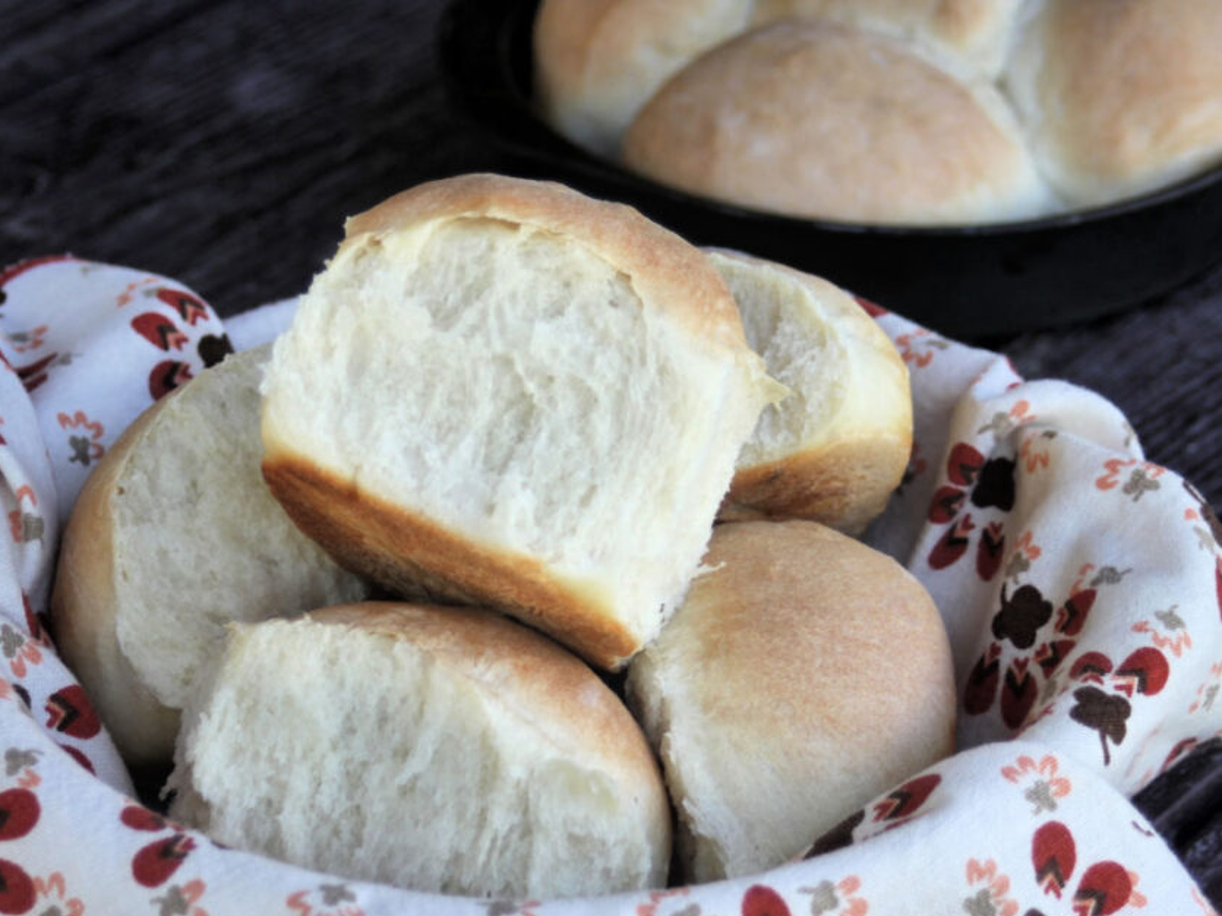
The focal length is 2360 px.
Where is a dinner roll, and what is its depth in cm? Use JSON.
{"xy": [514, 404], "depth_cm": 37.2}
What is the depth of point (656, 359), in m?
0.363
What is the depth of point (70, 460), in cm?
43.6
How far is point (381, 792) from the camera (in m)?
0.355
